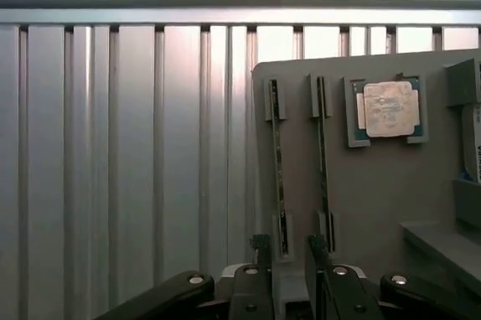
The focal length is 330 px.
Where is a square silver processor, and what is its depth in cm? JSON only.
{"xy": [388, 105], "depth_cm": 26.0}
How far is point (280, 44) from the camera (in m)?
0.284
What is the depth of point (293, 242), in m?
0.272
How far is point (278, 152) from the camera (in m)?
0.267
